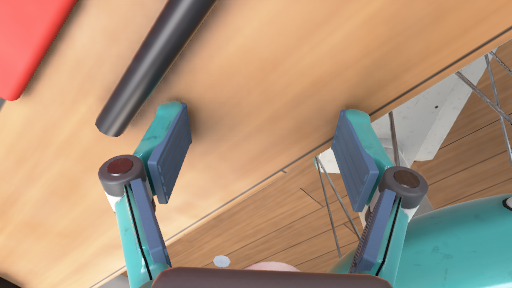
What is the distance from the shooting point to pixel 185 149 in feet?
0.447

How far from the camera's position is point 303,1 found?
0.107 metres

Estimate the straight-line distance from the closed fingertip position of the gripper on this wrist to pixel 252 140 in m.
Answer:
0.015

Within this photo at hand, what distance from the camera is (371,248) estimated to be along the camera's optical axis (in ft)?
0.252

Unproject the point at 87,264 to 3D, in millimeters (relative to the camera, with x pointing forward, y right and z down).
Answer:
(242, -148, 106)

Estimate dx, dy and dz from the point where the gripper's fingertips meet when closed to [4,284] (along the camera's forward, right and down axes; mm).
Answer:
(125, -241, 137)

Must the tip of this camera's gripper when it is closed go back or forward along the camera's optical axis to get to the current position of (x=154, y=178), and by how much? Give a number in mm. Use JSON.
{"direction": "back", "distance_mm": 31}

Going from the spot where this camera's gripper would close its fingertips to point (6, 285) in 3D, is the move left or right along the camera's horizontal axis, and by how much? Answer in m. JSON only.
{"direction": "left", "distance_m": 0.240}

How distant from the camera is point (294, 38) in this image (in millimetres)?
115

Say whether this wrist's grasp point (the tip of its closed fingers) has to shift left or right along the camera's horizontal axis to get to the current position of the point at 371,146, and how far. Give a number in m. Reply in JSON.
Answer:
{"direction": "right", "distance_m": 0.043}

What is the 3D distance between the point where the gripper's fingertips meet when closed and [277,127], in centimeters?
1.2

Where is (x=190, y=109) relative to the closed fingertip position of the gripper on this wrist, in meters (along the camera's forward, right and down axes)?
(0.002, -0.036, -0.013)

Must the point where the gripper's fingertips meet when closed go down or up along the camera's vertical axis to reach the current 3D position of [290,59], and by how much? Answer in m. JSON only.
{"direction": "up", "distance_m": 0.032}

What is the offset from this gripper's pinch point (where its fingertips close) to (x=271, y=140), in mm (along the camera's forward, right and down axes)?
(13, 5, 3)

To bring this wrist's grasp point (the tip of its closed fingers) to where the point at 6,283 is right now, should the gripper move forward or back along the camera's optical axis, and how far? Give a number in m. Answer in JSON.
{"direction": "forward", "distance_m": 0.126}

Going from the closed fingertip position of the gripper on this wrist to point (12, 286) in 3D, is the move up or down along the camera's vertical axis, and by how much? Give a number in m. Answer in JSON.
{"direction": "down", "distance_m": 0.142}

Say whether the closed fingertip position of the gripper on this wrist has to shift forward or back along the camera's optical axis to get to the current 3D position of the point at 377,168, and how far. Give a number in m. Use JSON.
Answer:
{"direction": "back", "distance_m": 0.034}
